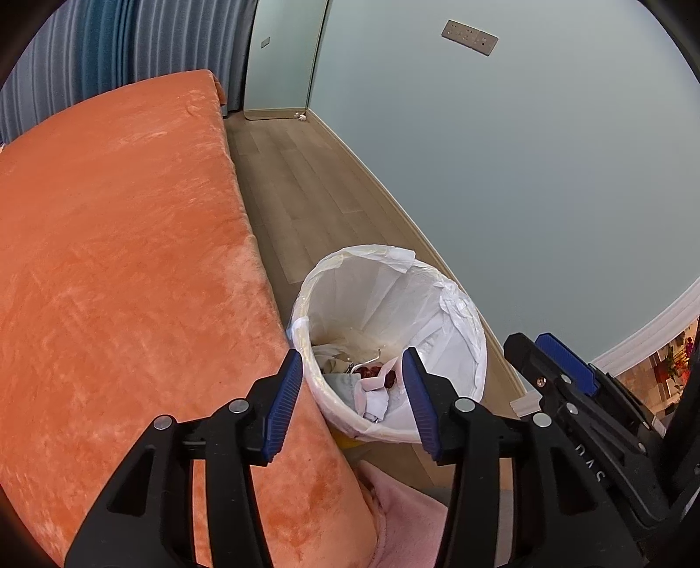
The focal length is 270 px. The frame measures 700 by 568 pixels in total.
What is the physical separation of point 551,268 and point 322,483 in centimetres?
84.1

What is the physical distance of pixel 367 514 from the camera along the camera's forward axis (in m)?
0.207

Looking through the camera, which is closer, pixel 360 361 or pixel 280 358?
pixel 280 358

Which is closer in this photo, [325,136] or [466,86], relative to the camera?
[466,86]

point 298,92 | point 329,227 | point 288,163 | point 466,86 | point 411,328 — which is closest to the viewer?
point 411,328

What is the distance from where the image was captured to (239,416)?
0.228ft

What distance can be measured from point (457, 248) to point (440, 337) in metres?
0.711

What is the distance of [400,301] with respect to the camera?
424 millimetres

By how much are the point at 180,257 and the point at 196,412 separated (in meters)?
0.201

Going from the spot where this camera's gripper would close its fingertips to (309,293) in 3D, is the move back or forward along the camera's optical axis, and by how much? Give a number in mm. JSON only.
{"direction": "forward", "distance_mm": 156}

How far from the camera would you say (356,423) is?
220 mm

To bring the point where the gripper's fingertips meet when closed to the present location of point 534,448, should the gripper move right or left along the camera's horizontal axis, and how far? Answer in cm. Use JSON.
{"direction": "right", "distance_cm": 5.2}

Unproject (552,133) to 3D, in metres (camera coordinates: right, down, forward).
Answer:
(0.593, -0.442, 0.535)

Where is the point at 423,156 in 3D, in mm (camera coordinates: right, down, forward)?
(299, -527, 1003)

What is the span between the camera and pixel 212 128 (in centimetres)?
52.0

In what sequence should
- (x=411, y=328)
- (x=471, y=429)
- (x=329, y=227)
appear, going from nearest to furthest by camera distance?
(x=471, y=429) < (x=411, y=328) < (x=329, y=227)

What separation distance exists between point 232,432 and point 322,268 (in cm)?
25.5

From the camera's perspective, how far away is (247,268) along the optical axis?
1.107ft

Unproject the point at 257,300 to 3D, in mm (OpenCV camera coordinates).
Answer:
(-114, 21, 313)

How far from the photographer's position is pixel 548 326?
71.7cm

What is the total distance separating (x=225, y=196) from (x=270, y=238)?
59.6 centimetres

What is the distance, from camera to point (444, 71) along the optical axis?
750 millimetres

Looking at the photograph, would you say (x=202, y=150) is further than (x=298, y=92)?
No

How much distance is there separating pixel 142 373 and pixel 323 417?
8.36 inches

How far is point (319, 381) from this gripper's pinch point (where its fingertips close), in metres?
0.119

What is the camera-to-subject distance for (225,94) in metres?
1.330

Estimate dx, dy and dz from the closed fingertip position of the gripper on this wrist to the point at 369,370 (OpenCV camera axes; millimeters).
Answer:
(32, 115, 313)
